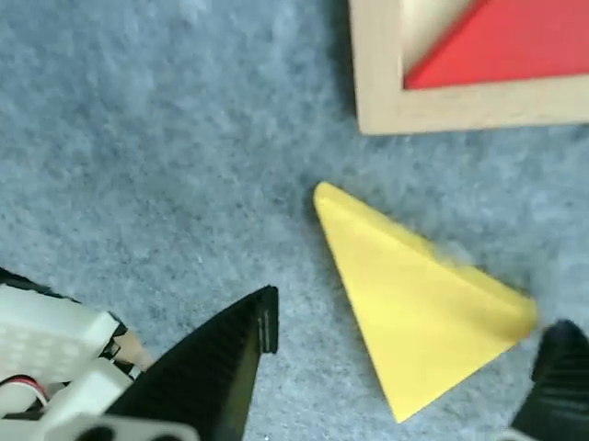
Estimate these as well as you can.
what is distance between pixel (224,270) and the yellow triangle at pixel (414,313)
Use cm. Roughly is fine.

about 6 centimeters

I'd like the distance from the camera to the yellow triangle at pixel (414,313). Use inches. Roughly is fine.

about 5 inches

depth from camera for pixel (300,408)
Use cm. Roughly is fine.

about 17 centimeters

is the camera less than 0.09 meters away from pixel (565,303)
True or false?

false

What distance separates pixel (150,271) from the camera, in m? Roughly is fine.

about 0.15 meters

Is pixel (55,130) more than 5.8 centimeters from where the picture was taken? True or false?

true

